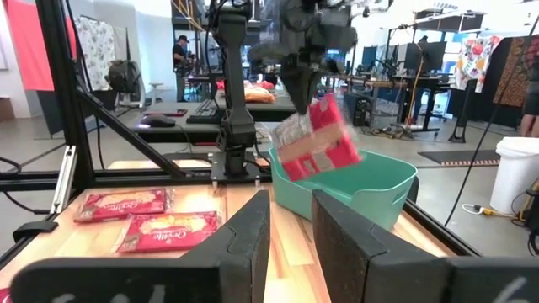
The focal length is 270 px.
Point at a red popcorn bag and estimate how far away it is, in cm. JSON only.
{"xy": [312, 137], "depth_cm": 41.7}
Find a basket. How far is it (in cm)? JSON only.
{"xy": [364, 194], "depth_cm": 38.6}
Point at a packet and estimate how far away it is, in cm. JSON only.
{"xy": [105, 206], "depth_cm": 54.4}
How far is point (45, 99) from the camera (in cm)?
362.0
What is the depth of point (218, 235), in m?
0.068
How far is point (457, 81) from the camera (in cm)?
460.4
